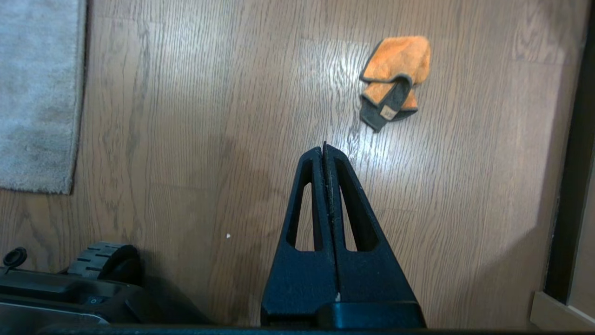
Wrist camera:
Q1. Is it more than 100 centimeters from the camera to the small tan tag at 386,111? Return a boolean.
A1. False

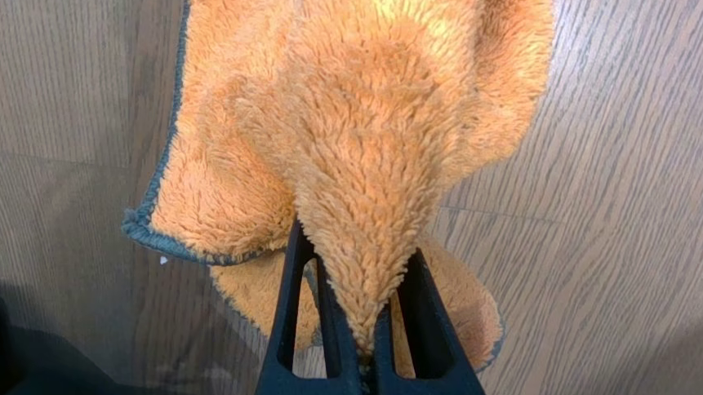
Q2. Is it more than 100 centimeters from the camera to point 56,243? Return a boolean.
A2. False

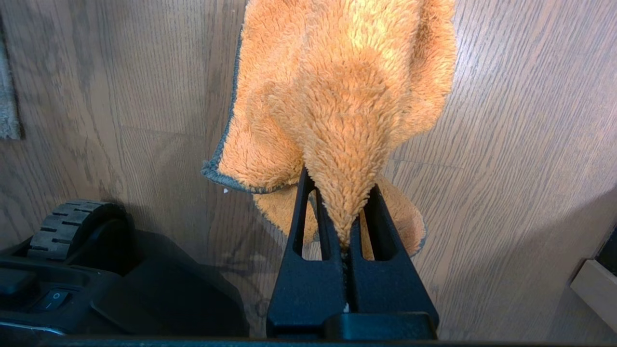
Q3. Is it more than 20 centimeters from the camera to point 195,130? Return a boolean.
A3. True

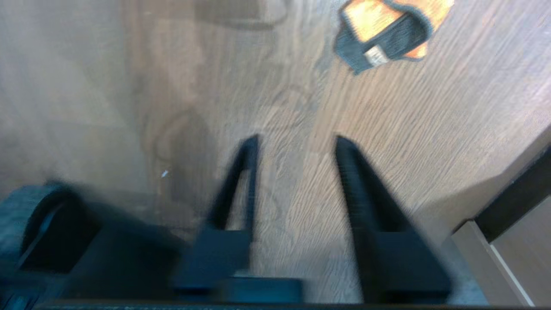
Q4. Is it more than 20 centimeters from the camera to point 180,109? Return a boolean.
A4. True

